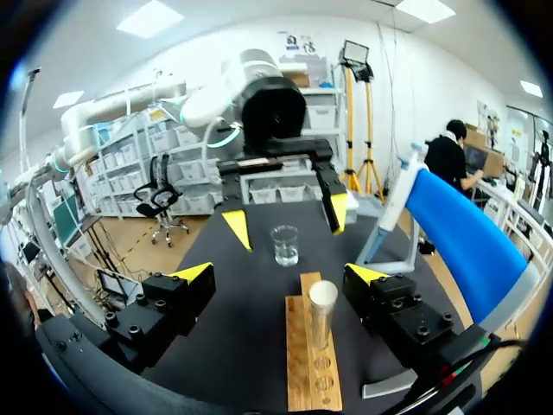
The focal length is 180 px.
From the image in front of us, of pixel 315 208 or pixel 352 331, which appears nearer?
pixel 352 331

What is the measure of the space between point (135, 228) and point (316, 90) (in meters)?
3.016

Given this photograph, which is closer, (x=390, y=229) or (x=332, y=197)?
(x=332, y=197)

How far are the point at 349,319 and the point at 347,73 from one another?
183.0 cm

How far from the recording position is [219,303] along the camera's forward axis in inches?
13.46

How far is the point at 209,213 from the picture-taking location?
2.145 m

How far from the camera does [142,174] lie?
79.08 inches

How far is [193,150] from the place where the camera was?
2186 millimetres

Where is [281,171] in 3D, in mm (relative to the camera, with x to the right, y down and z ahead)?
(12, -315, 1873)

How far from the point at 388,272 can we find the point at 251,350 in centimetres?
33.6

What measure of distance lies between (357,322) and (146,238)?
2.510 metres

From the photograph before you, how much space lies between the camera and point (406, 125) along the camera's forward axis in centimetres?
197.6

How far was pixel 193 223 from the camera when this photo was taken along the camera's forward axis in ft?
7.010

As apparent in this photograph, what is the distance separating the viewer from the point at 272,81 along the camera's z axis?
145mm

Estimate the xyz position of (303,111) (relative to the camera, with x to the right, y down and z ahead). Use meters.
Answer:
(0.024, -0.093, 0.172)

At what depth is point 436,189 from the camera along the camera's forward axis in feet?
0.552

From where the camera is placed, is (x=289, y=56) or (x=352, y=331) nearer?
(x=352, y=331)
